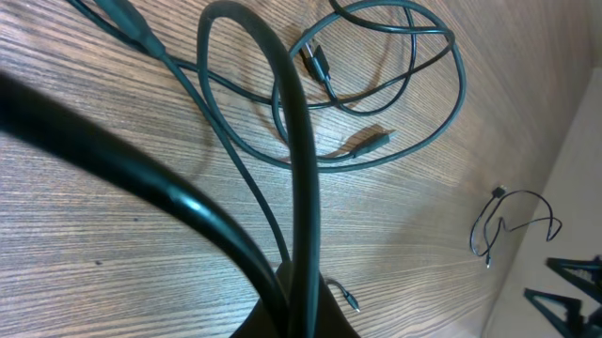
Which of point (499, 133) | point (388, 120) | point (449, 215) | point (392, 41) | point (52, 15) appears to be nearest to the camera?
point (52, 15)

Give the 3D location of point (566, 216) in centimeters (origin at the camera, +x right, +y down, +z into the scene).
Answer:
(65.5, 11.5, 74.6)

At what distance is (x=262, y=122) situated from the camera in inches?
7.26

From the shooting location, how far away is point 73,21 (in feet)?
0.38

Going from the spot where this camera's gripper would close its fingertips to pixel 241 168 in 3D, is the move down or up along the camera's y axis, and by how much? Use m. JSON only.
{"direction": "up", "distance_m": 0.035}

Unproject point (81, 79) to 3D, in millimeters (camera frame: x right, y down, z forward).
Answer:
(-90, -37, 123)

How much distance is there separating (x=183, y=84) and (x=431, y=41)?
0.741ft

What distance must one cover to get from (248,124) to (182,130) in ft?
0.13

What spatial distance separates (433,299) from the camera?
0.48 m

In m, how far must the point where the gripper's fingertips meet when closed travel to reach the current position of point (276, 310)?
0.04

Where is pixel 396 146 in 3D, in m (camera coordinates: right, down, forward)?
(0.088, -0.022, 0.285)

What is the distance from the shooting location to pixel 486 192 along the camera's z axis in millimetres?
499

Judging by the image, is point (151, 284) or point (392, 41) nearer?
point (151, 284)

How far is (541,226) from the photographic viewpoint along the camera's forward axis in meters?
0.78

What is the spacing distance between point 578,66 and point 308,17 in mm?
760

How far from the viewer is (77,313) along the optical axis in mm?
148

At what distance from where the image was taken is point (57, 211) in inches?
5.14

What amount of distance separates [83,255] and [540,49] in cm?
60.9

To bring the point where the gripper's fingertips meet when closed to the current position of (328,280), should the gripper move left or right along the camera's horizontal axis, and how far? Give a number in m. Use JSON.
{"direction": "right", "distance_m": 0.026}

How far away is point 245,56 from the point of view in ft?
0.54

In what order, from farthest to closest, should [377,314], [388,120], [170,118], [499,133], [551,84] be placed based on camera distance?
[551,84], [499,133], [377,314], [388,120], [170,118]

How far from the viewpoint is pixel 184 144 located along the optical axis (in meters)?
0.16

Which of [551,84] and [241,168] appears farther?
[551,84]

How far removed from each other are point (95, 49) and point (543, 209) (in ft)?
3.21

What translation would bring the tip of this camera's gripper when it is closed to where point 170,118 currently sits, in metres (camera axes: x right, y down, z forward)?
(-0.063, -0.059, 0.054)

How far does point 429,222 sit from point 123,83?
363 mm
